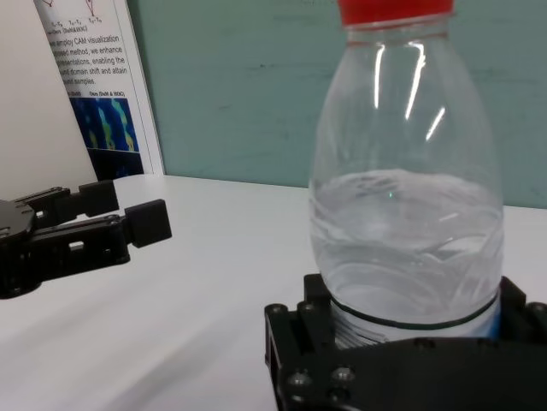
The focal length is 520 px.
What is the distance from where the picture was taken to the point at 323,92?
634 millimetres

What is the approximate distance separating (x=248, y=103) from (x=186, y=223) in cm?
19.0

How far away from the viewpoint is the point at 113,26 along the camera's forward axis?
29.62 inches

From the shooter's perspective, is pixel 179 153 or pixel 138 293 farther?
pixel 179 153

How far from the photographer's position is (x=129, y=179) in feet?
2.753

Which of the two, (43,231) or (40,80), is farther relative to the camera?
(40,80)

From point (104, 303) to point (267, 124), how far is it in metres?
0.337

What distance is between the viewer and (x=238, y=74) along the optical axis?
0.688m

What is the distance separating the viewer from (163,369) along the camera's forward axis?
359 millimetres

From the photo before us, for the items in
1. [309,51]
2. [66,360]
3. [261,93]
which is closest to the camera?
[66,360]

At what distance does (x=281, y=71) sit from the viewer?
25.66 inches

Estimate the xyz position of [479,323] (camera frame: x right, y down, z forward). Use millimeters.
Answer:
(58, 33, 154)

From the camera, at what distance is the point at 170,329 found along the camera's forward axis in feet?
1.335

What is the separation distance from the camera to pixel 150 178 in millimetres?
829

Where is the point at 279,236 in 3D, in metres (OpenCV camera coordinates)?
(-0.002, 0.026, 0.559)

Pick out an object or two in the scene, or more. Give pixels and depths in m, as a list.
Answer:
- white poster (86, 77): 0.826 m

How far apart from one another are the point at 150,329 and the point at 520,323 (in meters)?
0.313

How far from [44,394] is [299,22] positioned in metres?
0.472
